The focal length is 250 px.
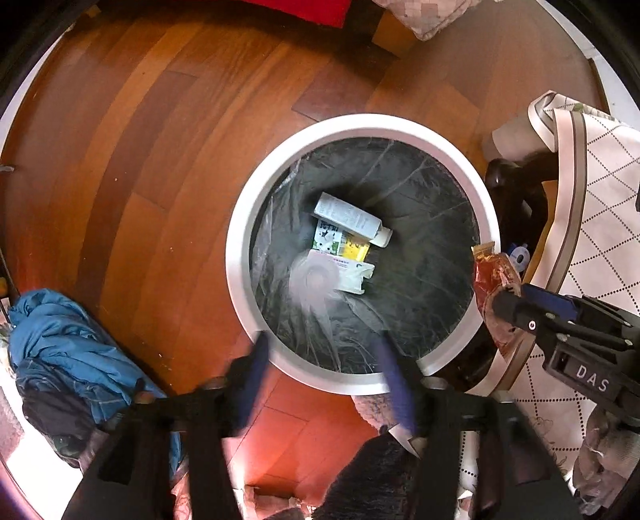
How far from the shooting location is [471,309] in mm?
212

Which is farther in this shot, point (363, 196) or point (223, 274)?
point (223, 274)

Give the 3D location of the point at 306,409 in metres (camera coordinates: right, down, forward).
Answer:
(-0.038, 0.324, 0.516)

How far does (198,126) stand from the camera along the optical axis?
1.259 feet

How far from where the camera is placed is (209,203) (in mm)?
417

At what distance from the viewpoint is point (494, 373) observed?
260 mm

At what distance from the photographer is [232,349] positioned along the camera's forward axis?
1.553 feet

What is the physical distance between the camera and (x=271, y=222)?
190 millimetres

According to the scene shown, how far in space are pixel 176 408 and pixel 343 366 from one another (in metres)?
0.184

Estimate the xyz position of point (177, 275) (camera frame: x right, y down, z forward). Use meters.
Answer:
(-0.293, 0.007, 0.434)

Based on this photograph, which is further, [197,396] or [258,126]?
[258,126]

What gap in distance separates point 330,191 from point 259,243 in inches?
7.54

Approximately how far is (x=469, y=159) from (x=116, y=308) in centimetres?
89.3

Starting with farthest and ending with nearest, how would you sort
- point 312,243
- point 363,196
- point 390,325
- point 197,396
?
point 312,243 > point 363,196 > point 390,325 > point 197,396

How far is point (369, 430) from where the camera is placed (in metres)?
0.550

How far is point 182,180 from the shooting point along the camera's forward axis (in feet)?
1.319

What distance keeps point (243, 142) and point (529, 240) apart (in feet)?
2.049

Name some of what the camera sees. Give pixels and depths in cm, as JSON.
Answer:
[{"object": "dark chair leg", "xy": [508, 187], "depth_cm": 41.1}, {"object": "round white-rimmed bin", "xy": [239, 223], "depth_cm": 17.1}, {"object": "white bottle", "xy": [352, 220], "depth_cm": 35.8}]
